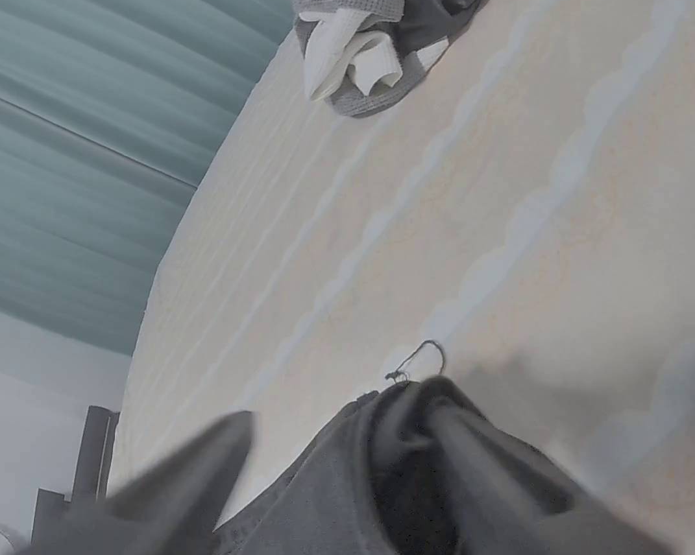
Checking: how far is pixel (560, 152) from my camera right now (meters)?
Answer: 0.11 m or so.
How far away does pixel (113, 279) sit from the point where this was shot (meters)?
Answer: It's 1.79 m away.
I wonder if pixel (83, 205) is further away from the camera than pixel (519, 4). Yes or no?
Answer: yes
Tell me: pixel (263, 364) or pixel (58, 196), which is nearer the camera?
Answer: Going with pixel (263, 364).
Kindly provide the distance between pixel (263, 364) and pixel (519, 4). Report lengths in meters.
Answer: Best guess: 0.30 m.
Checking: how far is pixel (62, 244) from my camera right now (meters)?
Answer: About 1.53 m.
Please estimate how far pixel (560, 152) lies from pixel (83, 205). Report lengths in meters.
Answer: About 1.98 m, straight-line.
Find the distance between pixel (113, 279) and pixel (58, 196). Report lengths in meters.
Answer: They're about 0.62 m apart.
